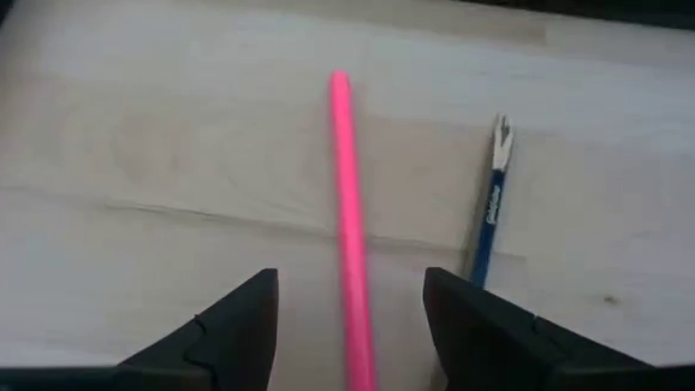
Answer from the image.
Which way would a fan aimed from the smooth pink stick near [349, 229] at the glossy blue pen near [489, 217] push the air, left or right as seen by the camera? Answer in JSON.
Answer: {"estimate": "right"}
Nudging the glossy blue pen near [489, 217] so it sits nearer the image's vertical centre line means moving it which way, left or right? Answer in JSON.
Answer: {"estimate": "left"}
